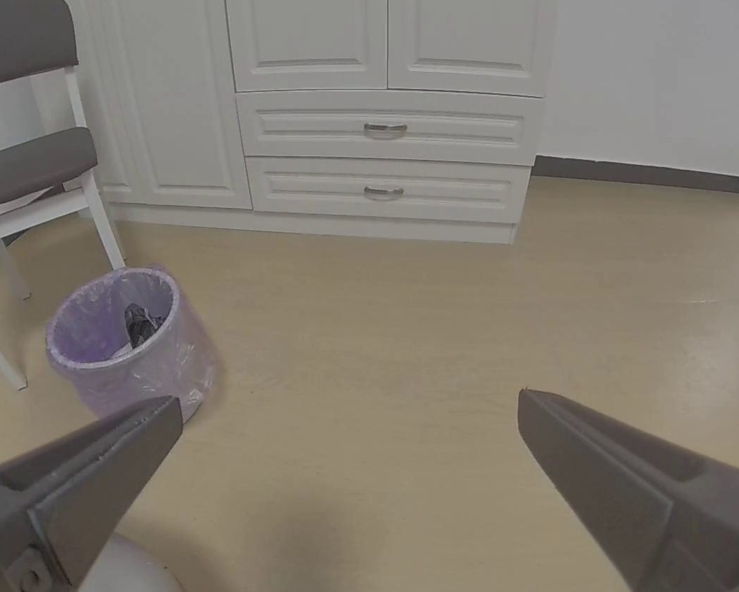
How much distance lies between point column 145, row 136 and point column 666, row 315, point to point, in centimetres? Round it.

157

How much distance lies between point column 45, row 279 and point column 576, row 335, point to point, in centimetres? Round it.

149

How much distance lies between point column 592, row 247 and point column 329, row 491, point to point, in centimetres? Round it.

102

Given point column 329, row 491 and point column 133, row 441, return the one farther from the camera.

point column 329, row 491

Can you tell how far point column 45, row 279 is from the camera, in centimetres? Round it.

90

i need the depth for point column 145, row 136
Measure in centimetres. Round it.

92

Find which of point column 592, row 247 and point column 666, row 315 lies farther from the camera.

point column 592, row 247

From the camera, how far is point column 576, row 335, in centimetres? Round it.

81

